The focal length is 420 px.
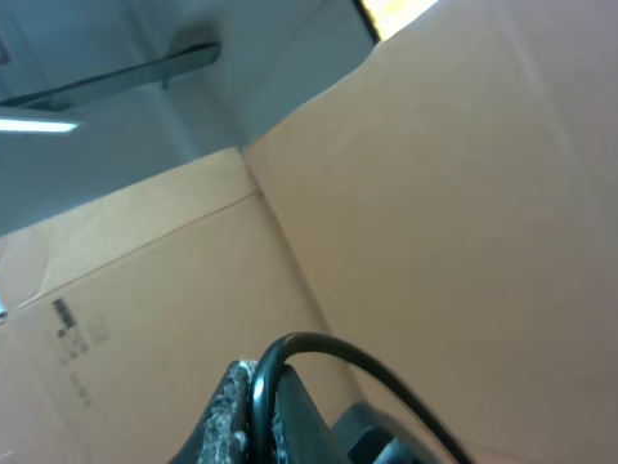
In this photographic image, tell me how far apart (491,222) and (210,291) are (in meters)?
0.695

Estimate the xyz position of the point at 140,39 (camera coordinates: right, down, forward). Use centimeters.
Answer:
(-176.1, -201.9, 420.2)

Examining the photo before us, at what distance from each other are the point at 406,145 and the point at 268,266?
1.980 feet

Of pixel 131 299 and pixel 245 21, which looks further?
pixel 245 21

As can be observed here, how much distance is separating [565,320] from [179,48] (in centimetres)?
464.4

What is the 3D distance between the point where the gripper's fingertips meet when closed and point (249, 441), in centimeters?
2.7

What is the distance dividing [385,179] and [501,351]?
33.6cm

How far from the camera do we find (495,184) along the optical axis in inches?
23.04

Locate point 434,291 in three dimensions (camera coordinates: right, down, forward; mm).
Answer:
(219, 105, 757)

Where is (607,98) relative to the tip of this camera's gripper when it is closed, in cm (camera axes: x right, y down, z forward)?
(31.4, -17.2, 35.9)

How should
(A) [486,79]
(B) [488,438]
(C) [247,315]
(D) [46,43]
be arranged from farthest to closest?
(D) [46,43] > (C) [247,315] > (B) [488,438] > (A) [486,79]

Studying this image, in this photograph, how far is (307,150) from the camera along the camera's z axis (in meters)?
0.857

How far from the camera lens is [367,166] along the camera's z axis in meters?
0.748

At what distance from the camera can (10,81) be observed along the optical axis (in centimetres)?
340.9

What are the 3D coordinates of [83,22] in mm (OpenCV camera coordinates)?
(-2211, -2052, 3865)

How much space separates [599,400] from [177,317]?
0.821 meters

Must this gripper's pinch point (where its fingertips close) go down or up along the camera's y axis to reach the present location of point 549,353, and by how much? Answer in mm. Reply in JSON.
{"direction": "down", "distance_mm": 143}

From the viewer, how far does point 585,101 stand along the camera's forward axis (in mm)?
469

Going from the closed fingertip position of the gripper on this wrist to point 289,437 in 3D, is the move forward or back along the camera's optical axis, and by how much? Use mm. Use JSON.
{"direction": "back", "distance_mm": 33}

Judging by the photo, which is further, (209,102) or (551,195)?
(209,102)

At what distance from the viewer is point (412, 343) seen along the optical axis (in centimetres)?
86.6

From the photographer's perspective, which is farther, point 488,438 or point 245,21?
point 245,21

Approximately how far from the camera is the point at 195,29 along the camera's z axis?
4.457 m

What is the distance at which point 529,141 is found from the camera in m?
0.527

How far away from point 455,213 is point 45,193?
13.490 ft

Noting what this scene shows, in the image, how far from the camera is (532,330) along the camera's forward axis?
64.4 centimetres

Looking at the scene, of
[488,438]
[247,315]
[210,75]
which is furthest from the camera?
[210,75]
